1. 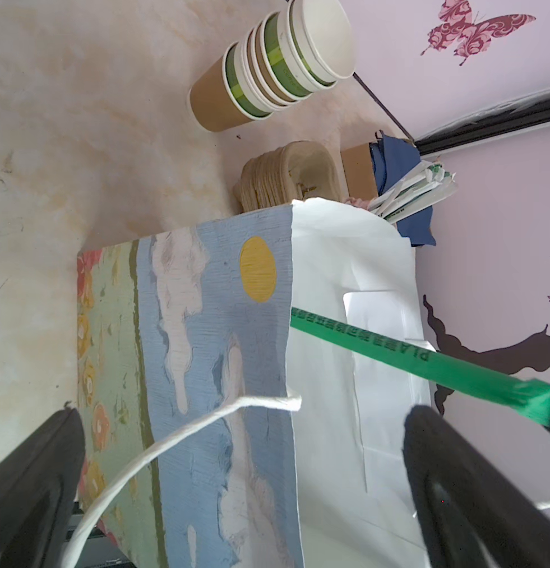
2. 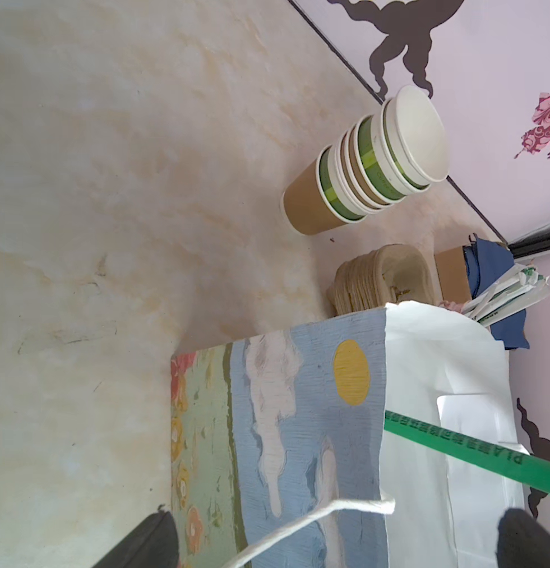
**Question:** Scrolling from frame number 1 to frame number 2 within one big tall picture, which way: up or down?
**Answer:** up

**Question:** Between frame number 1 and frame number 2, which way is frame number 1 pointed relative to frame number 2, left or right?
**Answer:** right

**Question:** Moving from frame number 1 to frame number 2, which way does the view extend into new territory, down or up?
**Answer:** up

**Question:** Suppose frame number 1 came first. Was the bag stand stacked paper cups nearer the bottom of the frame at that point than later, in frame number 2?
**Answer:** no

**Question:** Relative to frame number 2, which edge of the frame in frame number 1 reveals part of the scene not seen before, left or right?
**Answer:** right

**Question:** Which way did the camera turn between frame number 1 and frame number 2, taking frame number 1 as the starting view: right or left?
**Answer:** left

